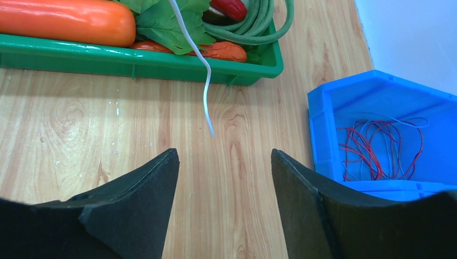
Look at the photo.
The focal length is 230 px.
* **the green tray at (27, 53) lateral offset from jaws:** Left by 16.9 centimeters.
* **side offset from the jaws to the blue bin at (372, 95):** Right by 22.2 centimeters.
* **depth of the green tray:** 20.2 centimeters.
